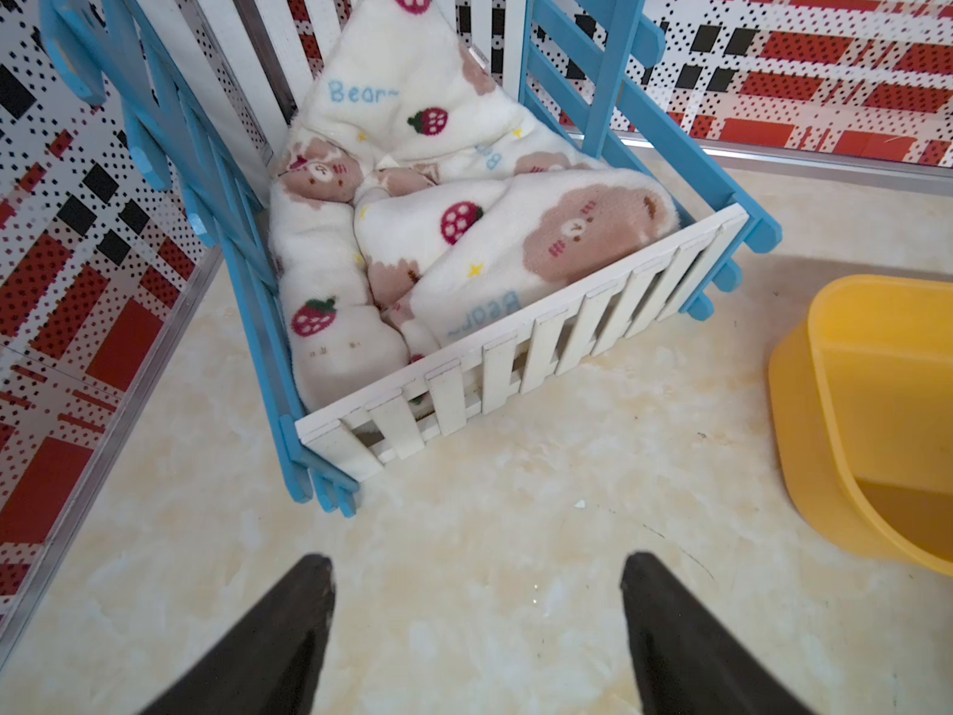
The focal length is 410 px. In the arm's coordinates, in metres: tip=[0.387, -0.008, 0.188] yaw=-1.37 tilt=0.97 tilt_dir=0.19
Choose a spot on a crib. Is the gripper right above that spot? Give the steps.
Crib: pixel (339, 443)
Going straight down, the gripper lands at: (471, 582)
Error right in the image ≈ -0.068 m
Error up in the image ≈ 0.059 m
Image right, in the arm's axes = (cos(yaw), sin(yaw)) = (cos(-1.37), sin(-1.37)) = (0.199, -0.980)
Image up, in the arm's axes = (-sin(yaw), cos(yaw)) = (0.980, 0.199)
Move = error right * image right + error up * image up = -0.068 * (0.199, -0.980) + 0.059 * (0.980, 0.199) = (0.044, 0.078) m
Goal = tip + move = (0.387, -0.008) + (0.044, 0.078) = (0.431, 0.070) m
Length of the move = sqrt(0.044^2 + 0.078^2) = 0.090 m
Lined up (within 0.02 m)? 0.090 >= 0.02, so no
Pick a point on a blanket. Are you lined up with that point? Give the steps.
Blanket: pixel (439, 210)
Going straight down, the gripper lands at: (471, 582)
Error right in the image ≈ -0.021 m
Error up in the image ≈ 0.211 m
Image right, in the arm's axes = (cos(yaw), sin(yaw)) = (cos(-1.37), sin(-1.37)) = (0.199, -0.980)
Image up, in the arm's axes = (-sin(yaw), cos(yaw)) = (0.980, 0.199)
Move = error right * image right + error up * image up = -0.021 * (0.199, -0.980) + 0.211 * (0.980, 0.199) = (0.203, 0.063) m
Goal = tip + move = (0.387, -0.008) + (0.203, 0.063) = (0.590, 0.055) m
Length of the move = sqrt(0.203^2 + 0.063^2) = 0.213 m
Lined up (within 0.02 m)? 0.213 >= 0.02, so no
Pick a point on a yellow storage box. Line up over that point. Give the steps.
Yellow storage box: pixel (909, 375)
Going straight down, the gripper lands at: (471, 582)
Error right in the image ≈ 0.319 m
Error up in the image ≈ 0.123 m
Image right, in the arm's axes = (cos(yaw), sin(yaw)) = (cos(-1.37), sin(-1.37)) = (0.199, -0.980)
Image up, in the arm's axes = (-sin(yaw), cos(yaw)) = (0.980, 0.199)
Move = error right * image right + error up * image up = 0.319 * (0.199, -0.980) + 0.123 * (0.980, 0.199) = (0.184, -0.288) m
Goal = tip + move = (0.387, -0.008) + (0.184, -0.288) = (0.571, -0.296) m
Length of the move = sqrt(0.184^2 + (-0.288)^2) = 0.342 m
Lined up to begin with (within 0.02 m)? 0.342 >= 0.02, so no
